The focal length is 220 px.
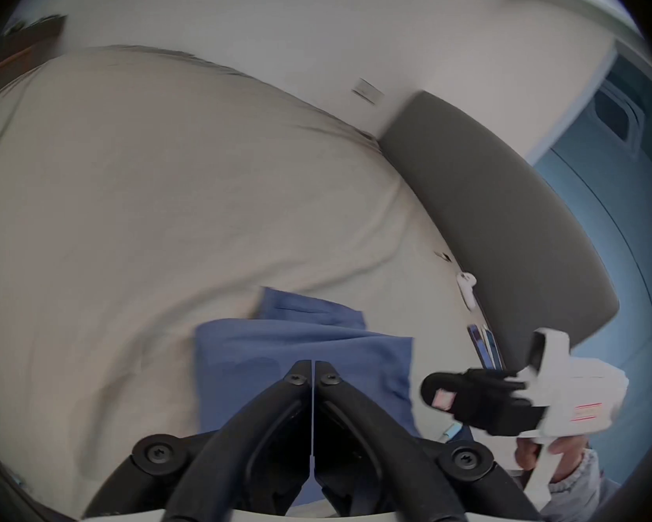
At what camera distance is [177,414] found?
0.130 m

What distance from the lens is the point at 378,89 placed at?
108.2 cm

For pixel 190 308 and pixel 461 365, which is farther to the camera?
pixel 461 365

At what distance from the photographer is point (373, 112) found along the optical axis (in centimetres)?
121.5

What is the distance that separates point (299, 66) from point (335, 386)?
1384 millimetres

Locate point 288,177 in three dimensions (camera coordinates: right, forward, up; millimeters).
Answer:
(-76, 440, 174)

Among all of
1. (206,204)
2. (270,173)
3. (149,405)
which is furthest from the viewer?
(270,173)

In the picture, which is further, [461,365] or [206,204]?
[461,365]

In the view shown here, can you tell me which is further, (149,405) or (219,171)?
(219,171)

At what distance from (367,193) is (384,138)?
3.007 feet

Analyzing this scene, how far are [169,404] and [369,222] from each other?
507mm

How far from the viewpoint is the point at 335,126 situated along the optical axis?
99.2cm

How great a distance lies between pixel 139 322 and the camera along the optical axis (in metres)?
0.151

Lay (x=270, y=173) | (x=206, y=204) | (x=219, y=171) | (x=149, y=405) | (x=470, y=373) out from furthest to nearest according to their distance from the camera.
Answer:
1. (x=270, y=173)
2. (x=219, y=171)
3. (x=206, y=204)
4. (x=470, y=373)
5. (x=149, y=405)

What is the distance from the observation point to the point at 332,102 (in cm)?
112.3

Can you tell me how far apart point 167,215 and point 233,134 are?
0.991ft

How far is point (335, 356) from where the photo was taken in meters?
0.222

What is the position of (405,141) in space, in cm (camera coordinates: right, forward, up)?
(46.7, 113.1, 69.4)

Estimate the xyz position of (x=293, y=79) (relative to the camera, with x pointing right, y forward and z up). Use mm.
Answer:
(-166, 962, 1003)

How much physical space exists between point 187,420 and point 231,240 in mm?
212

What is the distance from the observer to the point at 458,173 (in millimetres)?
840

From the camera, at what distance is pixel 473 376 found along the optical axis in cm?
16.0

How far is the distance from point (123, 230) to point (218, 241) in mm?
121
